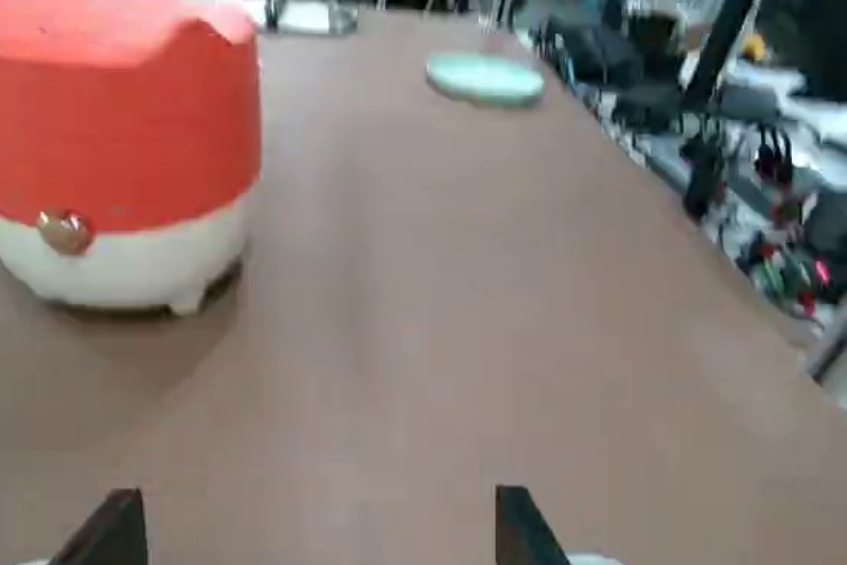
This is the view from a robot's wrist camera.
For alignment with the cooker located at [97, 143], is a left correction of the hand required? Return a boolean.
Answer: true
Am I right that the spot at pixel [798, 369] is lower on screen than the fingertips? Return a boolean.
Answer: false
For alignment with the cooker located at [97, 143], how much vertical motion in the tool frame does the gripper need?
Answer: up: 108 millimeters
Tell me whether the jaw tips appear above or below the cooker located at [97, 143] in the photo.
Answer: below
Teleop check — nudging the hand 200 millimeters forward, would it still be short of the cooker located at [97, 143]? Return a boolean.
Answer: false
